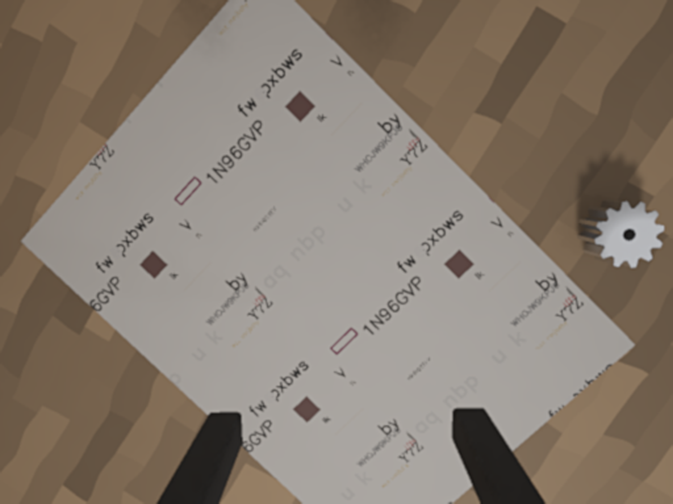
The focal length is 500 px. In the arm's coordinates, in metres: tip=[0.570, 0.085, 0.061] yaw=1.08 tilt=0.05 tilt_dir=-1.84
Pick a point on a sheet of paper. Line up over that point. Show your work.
Sheet of paper: at (318, 268)
Where the gripper would land: (355, 315)
Offset right in the image: about -0.020 m
Offset up in the image: about 0.029 m
Image right, in the arm's axes = (cos(yaw), sin(yaw)) = (cos(1.08), sin(1.08)) = (0.471, 0.882)
Image up, in the arm's axes = (-sin(yaw), cos(yaw)) = (-0.882, 0.471)
Move = offset right * image right + offset up * image up = -0.020 * (0.471, 0.882) + 0.029 * (-0.882, 0.471) = (-0.035, -0.004) m
Target = tip + move = (0.570, 0.085) + (-0.035, -0.004) = (0.535, 0.081) m
Distance to move = sqrt((-0.035)^2 + (-0.004)^2) = 0.035 m
Lined up to begin with (within 0.02 m)? 0.035 >= 0.02, so no
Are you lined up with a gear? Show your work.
Gear: at (621, 232)
Where the gripper would land: (355, 315)
Offset right in the image: about 0.138 m
Offset up in the image: about 0.049 m
Image right, in the arm's axes = (cos(yaw), sin(yaw)) = (cos(1.08), sin(1.08)) = (0.471, 0.882)
Image up, in the arm's axes = (-sin(yaw), cos(yaw)) = (-0.882, 0.471)
Move = offset right * image right + offset up * image up = 0.138 * (0.471, 0.882) + 0.049 * (-0.882, 0.471) = (0.022, 0.145) m
Target = tip + move = (0.570, 0.085) + (0.022, 0.145) = (0.592, 0.230) m
Distance to move = sqrt(0.022^2 + 0.145^2) = 0.147 m
Lined up (within 0.02 m)? 0.147 >= 0.02, so no
